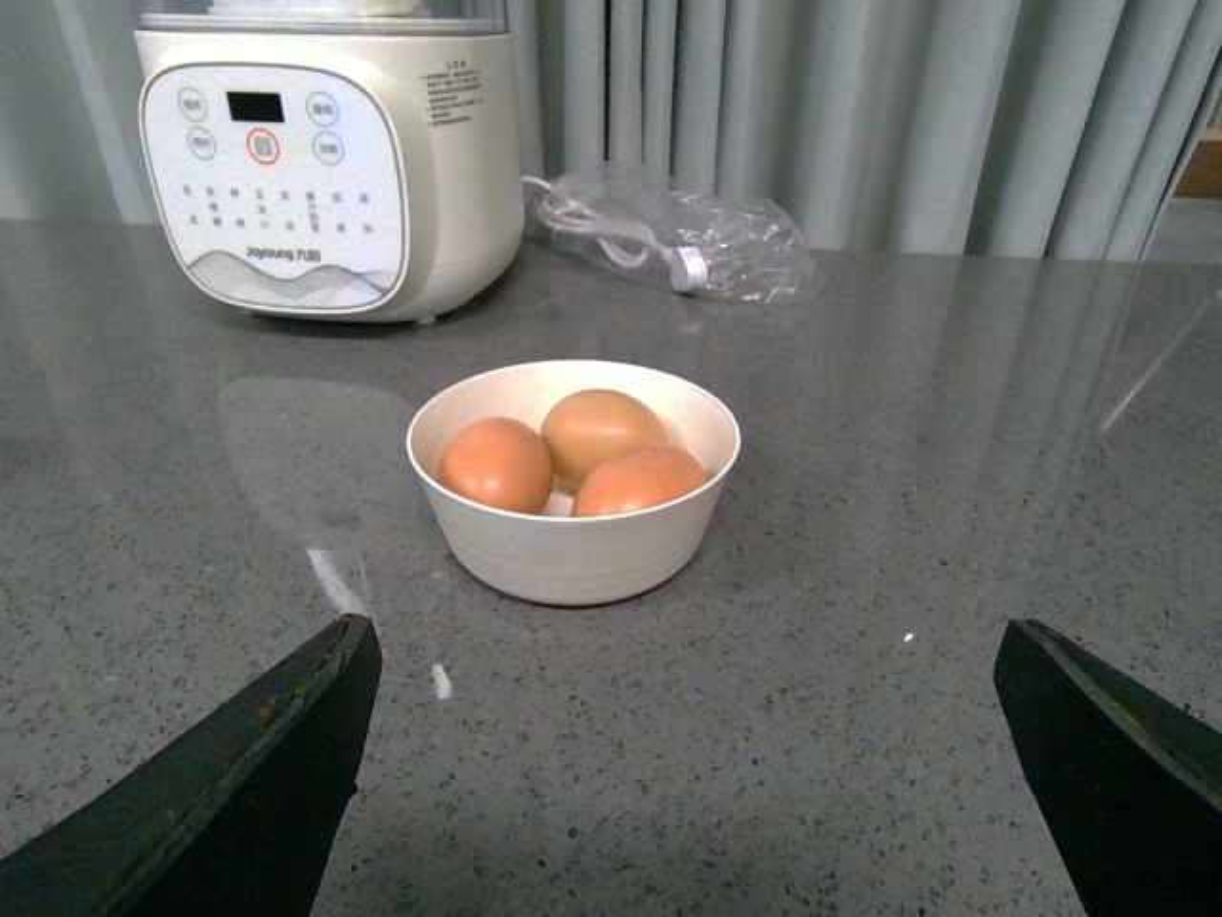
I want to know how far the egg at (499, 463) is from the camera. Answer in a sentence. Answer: In this image, the depth of the egg at (499, 463) is roughly 26.8 cm.
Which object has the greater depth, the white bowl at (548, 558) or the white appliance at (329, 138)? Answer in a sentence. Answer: Of the white bowl at (548, 558) and the white appliance at (329, 138), the more distant from the viewpoint is the white appliance.
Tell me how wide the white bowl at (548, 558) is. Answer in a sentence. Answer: The breadth of the white bowl at (548, 558) is about 9.7 cm.
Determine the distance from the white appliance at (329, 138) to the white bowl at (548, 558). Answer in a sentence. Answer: The 3D distance between the white appliance at (329, 138) and the white bowl at (548, 558) comes to 28.8 cm.
